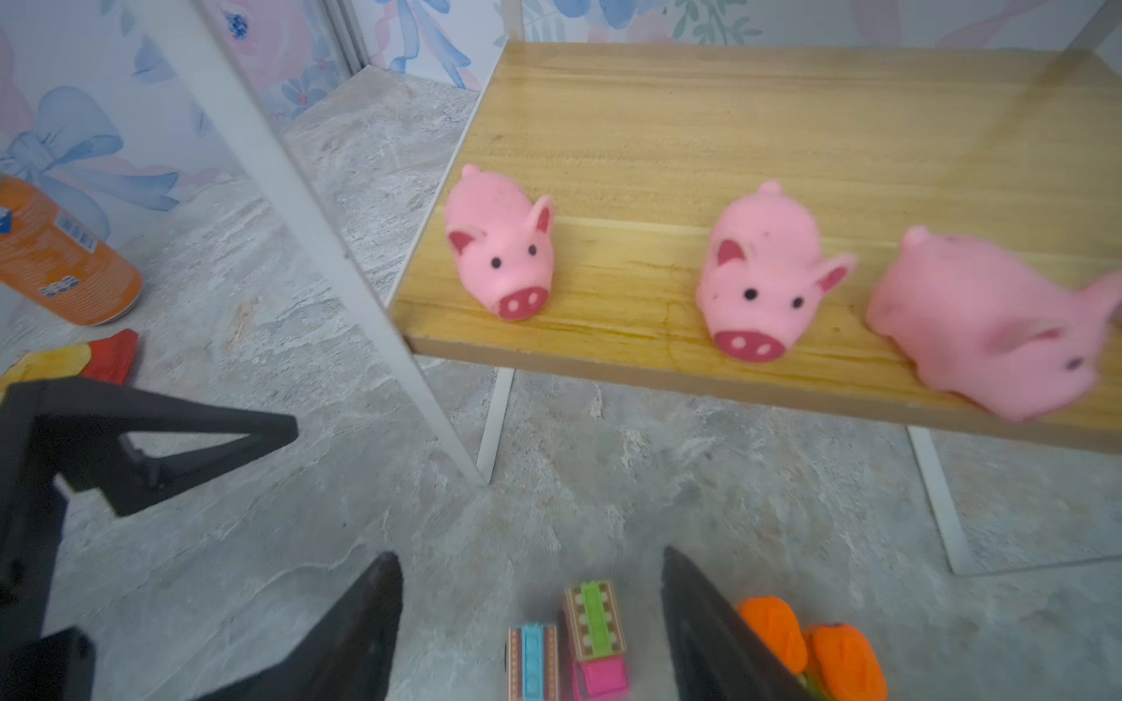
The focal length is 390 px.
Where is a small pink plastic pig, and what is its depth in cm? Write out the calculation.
Location: (497, 227)
Edge pixels: (498, 315), (500, 173)
Apparent span = √((500 - 498)² + (315 - 173)²) = 142 px
Real span ≈ 4.2 cm
Distance from the camera = focal length · real span / apparent span = 390 · 4.2 / 142 = 11.5 cm
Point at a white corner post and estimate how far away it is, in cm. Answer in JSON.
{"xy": [177, 25], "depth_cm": 5.9}
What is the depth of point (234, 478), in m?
0.277
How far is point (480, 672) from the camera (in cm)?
21.3
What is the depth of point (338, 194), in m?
0.436
